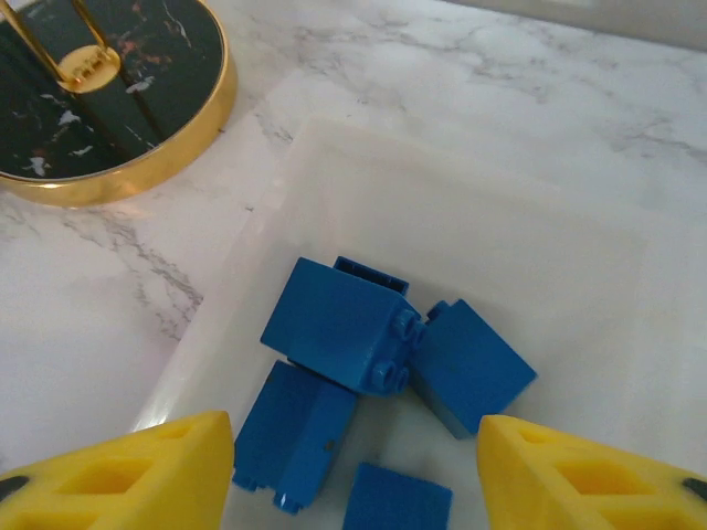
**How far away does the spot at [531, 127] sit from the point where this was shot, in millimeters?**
237 millimeters.

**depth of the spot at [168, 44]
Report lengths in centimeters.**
24.5 centimeters.

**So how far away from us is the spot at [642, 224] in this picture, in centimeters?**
21.0 centimeters.

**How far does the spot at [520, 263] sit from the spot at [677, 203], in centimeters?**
9.2 centimeters.

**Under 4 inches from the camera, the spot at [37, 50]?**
No.

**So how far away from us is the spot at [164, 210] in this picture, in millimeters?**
224 millimeters.

